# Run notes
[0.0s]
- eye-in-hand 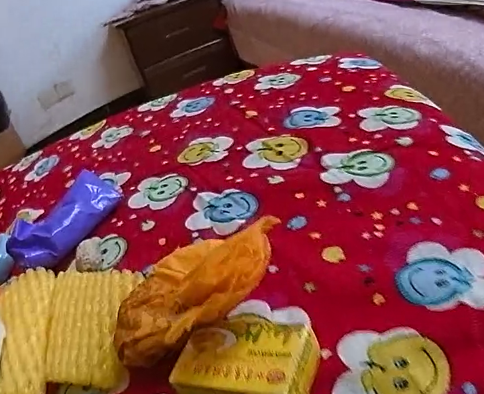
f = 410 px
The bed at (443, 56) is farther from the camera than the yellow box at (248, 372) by twenty-two inches.
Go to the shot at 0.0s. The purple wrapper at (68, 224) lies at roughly nine inches from the camera.
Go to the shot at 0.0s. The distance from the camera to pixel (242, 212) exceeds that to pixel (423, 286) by three inches.
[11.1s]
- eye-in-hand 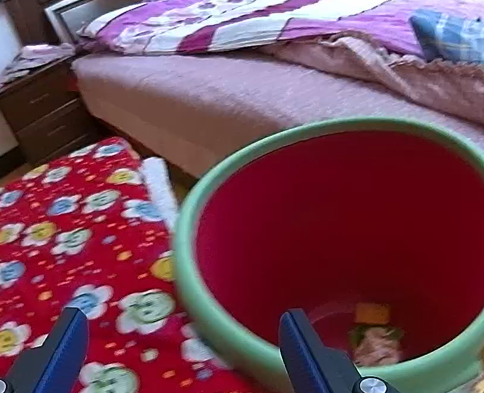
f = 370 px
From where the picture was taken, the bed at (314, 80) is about thirty inches away.
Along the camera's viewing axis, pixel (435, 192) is eleven inches out.
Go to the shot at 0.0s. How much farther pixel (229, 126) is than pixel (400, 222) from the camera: five inches.
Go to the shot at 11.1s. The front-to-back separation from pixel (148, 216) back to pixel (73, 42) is fifty-three inches.
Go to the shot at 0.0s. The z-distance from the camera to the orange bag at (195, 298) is five inches.
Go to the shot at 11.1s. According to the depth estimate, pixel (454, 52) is nineteen inches from the camera.
